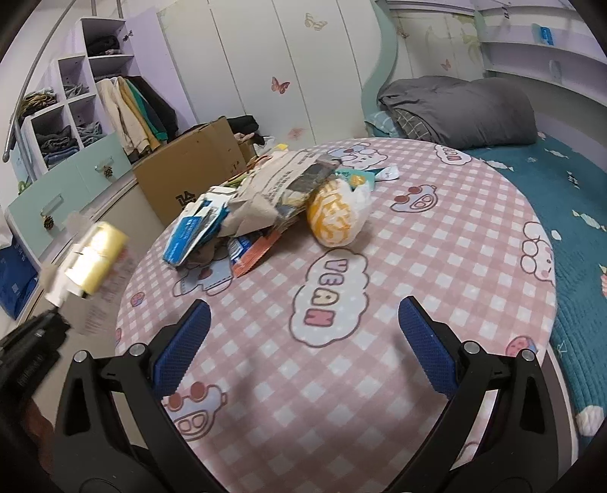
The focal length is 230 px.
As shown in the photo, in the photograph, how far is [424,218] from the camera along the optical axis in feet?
0.696

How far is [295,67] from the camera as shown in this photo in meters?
1.224

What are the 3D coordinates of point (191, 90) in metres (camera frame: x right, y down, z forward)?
(-0.770, -0.972, 1.237)

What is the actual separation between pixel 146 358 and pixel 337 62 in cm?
163.7

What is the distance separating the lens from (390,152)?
360 mm

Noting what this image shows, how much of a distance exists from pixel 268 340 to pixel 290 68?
5.100 ft

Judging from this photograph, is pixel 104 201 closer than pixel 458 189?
No

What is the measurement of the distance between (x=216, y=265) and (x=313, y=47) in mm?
1509

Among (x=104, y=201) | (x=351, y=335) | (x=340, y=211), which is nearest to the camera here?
(x=351, y=335)

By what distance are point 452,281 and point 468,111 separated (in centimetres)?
107.3

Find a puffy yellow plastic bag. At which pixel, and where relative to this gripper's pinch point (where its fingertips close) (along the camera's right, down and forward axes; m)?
(335, 219), offset (0.024, -0.048, 0.057)

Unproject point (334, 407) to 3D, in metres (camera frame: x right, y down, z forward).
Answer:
(0.017, 0.102, 0.108)

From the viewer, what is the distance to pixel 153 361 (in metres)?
0.059

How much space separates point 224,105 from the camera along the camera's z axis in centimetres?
133.7

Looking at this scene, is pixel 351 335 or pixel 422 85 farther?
pixel 422 85

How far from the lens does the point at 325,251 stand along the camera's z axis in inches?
8.68

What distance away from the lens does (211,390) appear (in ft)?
0.435

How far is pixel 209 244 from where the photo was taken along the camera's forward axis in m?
0.246
